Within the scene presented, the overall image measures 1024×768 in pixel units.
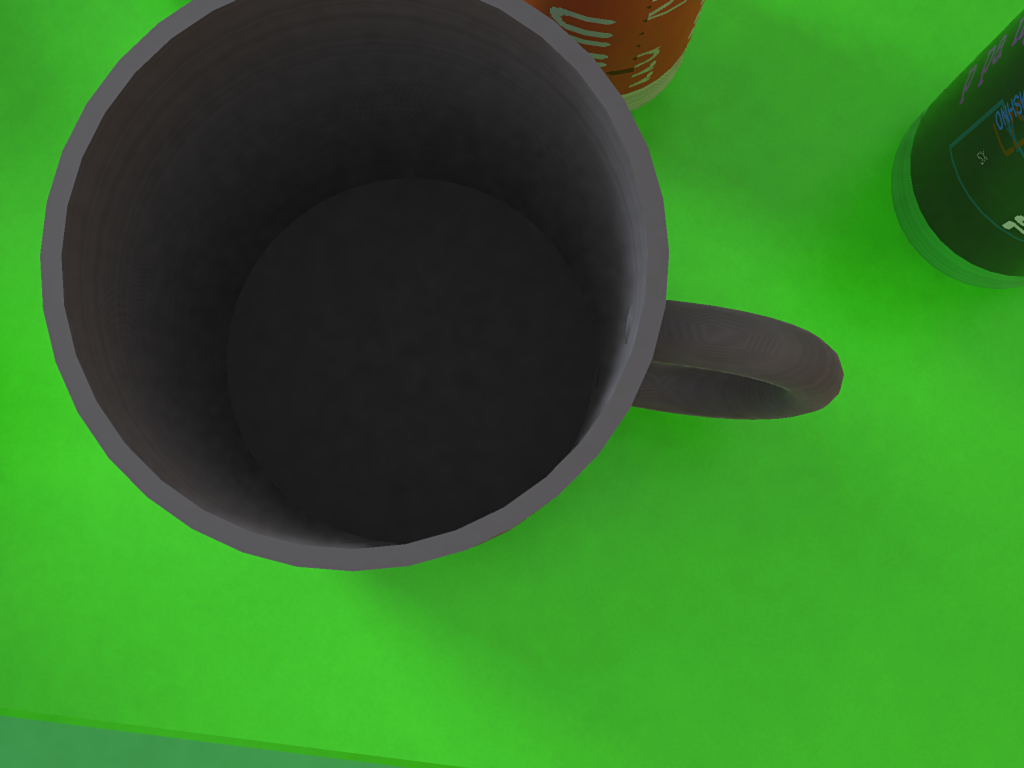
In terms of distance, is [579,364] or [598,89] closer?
[598,89]

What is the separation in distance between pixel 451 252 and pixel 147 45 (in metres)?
0.117

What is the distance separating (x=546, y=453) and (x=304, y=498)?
5.4cm

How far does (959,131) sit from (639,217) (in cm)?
9.9

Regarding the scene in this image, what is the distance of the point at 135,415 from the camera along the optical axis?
0.201 metres

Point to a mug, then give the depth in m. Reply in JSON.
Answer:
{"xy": [377, 277], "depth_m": 0.297}

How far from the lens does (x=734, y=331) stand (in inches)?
7.85

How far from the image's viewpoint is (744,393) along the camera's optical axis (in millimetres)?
253

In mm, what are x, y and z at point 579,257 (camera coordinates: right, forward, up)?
(14, 277, 26)

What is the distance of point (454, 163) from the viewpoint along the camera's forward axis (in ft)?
0.926

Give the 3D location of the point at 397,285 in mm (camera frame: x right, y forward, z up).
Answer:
(-26, 296, 22)

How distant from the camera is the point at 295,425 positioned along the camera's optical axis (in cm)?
29.3

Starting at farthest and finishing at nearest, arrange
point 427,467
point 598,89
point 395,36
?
point 427,467 > point 395,36 > point 598,89

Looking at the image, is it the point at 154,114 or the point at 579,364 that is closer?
the point at 154,114

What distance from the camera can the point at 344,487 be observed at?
0.955 feet

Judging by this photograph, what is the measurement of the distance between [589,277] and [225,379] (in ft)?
0.275

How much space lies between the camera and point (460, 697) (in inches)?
11.42

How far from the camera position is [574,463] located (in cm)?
18.2
